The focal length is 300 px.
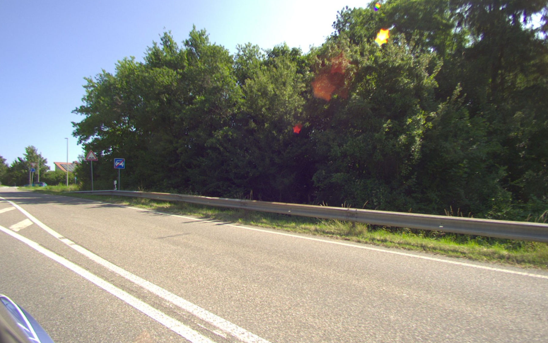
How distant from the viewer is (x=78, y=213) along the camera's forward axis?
11.6 metres

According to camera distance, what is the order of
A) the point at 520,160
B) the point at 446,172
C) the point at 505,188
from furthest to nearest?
1. the point at 520,160
2. the point at 446,172
3. the point at 505,188

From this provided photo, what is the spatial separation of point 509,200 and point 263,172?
10.1 m

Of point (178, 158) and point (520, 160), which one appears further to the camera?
point (178, 158)

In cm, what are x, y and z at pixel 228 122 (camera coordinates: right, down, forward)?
(-284, -299, 1874)

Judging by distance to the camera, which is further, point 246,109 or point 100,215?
point 246,109

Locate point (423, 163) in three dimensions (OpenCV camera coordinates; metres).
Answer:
(6.87, -0.35, 14.04)

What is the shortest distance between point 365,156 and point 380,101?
2.93 meters

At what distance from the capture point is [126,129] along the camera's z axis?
31756 mm

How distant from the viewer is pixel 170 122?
21098mm

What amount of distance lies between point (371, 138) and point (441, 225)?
265 inches

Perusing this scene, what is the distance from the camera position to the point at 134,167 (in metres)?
29.4

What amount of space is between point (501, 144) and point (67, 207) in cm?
1947

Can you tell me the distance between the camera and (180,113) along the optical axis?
66.2ft

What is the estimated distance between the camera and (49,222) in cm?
941

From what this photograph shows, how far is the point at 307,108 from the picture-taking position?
17.2 m

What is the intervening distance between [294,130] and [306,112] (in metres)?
1.98

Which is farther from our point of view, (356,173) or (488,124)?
(488,124)

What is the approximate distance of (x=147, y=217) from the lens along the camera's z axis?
10.9m

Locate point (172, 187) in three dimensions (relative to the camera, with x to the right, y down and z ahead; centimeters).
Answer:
(-671, 101, 1980)

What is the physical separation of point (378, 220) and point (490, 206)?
709 centimetres

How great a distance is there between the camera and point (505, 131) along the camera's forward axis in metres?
14.3

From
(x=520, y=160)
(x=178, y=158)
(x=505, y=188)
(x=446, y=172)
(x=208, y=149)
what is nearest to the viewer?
(x=505, y=188)
